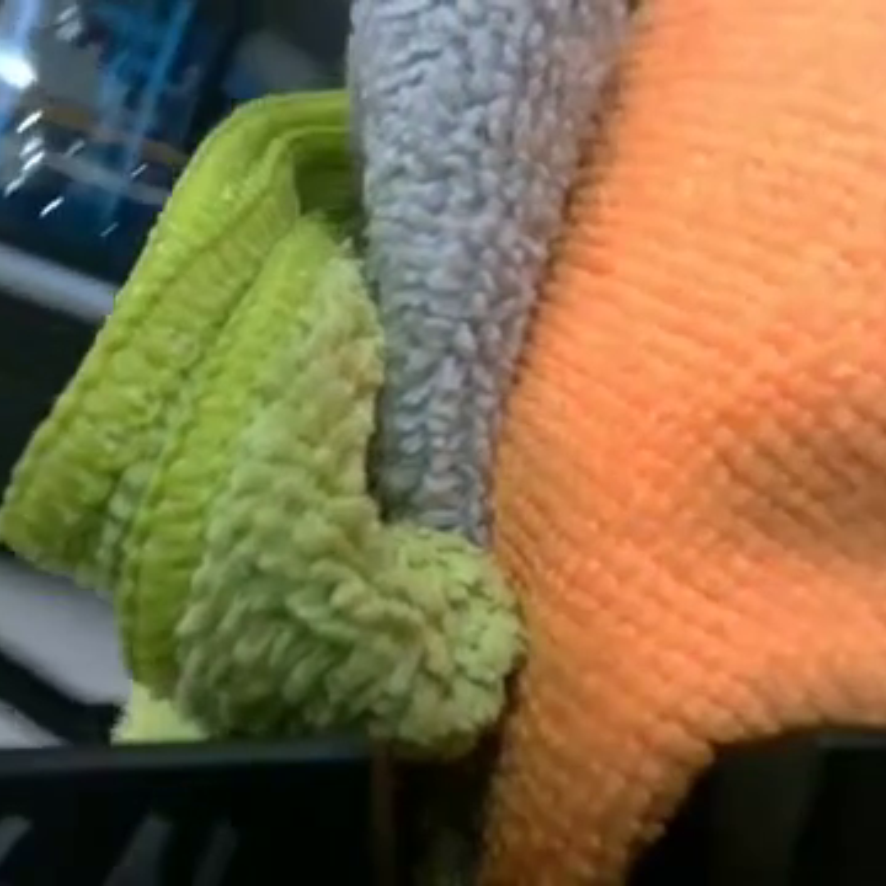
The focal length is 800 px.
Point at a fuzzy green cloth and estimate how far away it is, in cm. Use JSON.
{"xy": [321, 618], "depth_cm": 6.5}
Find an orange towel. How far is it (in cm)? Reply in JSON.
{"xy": [840, 444], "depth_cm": 6.5}
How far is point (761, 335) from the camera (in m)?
0.069
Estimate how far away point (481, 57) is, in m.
0.071
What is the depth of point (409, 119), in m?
0.072
